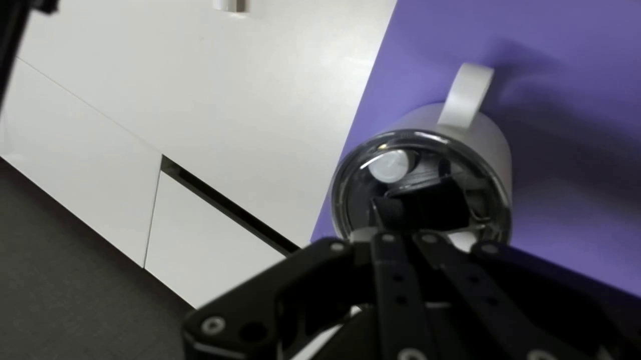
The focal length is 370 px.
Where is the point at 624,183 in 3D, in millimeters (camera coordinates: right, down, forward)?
(178, 1, 217)

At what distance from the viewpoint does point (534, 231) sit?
0.249 metres

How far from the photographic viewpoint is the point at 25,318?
402 millimetres

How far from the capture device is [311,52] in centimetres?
27.9

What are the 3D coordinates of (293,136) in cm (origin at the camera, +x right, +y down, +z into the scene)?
(-2.5, -3.9, 31.1)

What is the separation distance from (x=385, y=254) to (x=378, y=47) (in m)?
0.183

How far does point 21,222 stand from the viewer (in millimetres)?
494

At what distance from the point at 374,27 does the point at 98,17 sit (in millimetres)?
287

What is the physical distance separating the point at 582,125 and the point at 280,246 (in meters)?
0.264

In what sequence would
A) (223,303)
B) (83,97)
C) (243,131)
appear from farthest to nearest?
(83,97) → (243,131) → (223,303)

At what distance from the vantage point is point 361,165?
0.176m

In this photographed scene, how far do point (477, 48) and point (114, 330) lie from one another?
46.4 cm

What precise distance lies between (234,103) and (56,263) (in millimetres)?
339

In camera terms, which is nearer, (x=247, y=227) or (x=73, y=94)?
(x=247, y=227)

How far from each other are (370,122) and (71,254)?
1.440 feet

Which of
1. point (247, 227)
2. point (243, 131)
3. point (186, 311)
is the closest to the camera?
point (243, 131)

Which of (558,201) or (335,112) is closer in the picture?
(558,201)

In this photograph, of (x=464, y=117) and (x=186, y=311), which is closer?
(x=464, y=117)

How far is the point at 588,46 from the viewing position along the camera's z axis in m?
0.204

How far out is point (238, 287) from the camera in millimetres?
100

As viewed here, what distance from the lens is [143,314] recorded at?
1.470 ft

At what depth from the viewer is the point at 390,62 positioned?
0.835ft

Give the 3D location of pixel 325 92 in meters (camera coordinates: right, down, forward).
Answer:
(0.002, -0.070, 0.285)
